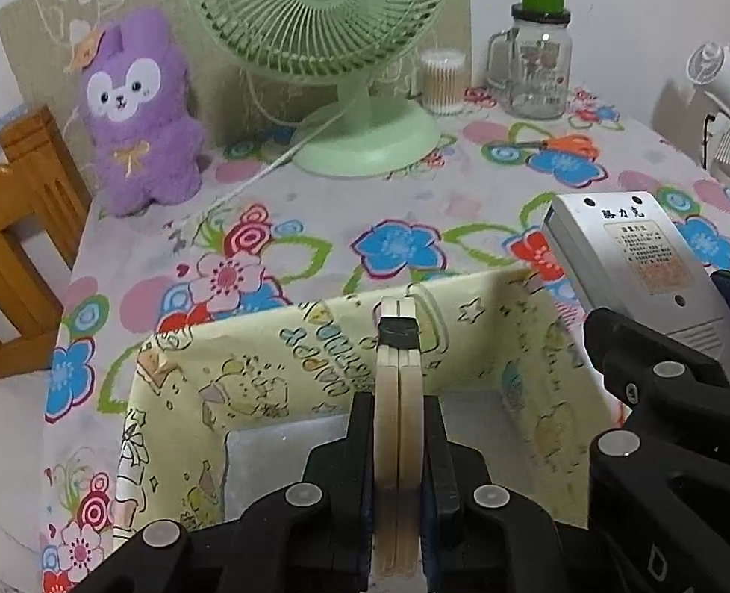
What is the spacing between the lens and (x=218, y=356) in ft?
0.70

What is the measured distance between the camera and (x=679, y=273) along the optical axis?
0.12 meters

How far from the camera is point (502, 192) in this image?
412mm

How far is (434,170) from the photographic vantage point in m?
0.45

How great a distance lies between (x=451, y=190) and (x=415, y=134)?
9.3 centimetres

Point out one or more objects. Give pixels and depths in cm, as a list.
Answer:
- cream disc (390, 437): 8.5 cm
- yellow box (176, 406): 20.9 cm

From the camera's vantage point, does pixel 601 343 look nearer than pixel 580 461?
Yes

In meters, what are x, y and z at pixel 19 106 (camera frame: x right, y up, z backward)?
(-0.433, 0.230, -0.413)

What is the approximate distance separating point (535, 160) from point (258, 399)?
1.213ft

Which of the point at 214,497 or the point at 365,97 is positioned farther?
the point at 365,97

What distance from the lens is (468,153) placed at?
1.531 ft

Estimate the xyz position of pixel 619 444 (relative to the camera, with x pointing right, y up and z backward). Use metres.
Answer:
(0.039, -0.023, -0.061)

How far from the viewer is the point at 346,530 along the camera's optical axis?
70 mm

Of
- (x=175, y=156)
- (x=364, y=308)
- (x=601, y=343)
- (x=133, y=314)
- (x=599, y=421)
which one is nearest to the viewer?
(x=601, y=343)

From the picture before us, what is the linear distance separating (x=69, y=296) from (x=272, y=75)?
28.7 centimetres

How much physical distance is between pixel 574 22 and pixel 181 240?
640 mm

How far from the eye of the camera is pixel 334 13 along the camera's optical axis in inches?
11.87

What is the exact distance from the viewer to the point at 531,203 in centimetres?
39.5
